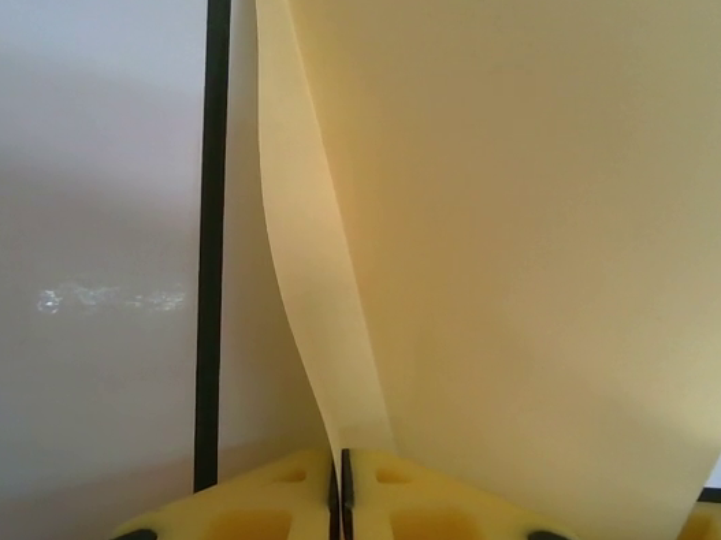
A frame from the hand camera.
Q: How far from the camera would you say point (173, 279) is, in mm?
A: Maybe 81 millimeters.
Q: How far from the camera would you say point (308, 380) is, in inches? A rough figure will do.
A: Around 4 inches.
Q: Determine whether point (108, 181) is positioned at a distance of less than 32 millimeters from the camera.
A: Nope.
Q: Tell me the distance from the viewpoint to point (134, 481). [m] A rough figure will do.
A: The depth is 0.08 meters.
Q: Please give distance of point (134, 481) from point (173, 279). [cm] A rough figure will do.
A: Approximately 3 centimeters.
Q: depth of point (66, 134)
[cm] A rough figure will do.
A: Roughly 7 centimeters from the viewpoint.
